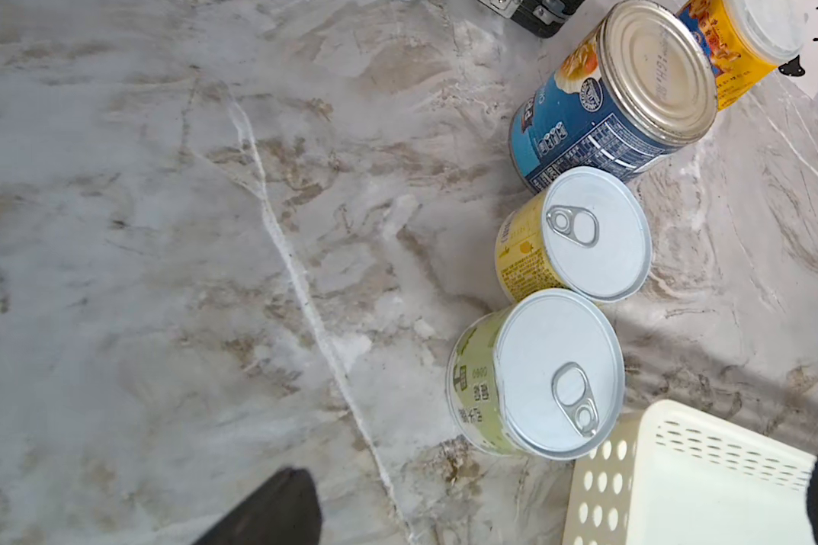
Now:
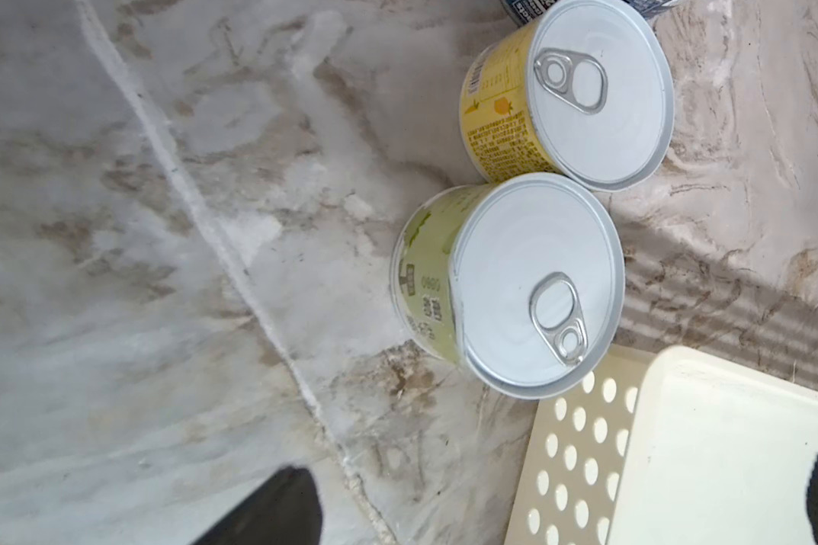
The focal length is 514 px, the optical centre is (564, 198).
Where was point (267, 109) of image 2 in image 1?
[366, 260]
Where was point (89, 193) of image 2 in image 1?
[255, 320]
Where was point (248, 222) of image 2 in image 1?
[350, 339]
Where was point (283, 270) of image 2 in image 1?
[372, 375]
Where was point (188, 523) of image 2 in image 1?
out of view
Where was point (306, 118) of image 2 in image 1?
[391, 266]
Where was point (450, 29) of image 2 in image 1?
[487, 200]
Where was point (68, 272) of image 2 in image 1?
[237, 374]
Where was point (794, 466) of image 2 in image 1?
out of view
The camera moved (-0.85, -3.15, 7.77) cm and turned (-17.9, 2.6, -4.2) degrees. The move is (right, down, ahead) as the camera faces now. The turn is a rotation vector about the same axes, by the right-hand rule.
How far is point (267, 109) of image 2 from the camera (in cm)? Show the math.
In image 1: (366, 260)
Lens distortion: small
Without the rotation = (366, 260) rotated by (17.9, -2.6, 4.2) degrees = (337, 81)
Disparity in x = 337 - 267 = 70 px
Pixels from centre = 337 - 564 = -227 px
Depth = (focal length * move right - pixels from centre * move ahead) / disparity = (514 * (-0.85) - (-227) * 7.77) / 70 = (-436.9 - (-1763.79)) / 70 = 1326.89 / 70 = 19.0 cm
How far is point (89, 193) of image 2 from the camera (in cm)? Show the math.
In image 1: (255, 320)
Lens distortion: small, but non-square pixels can throw off triangulation
Depth by eye ~ 16.0 cm
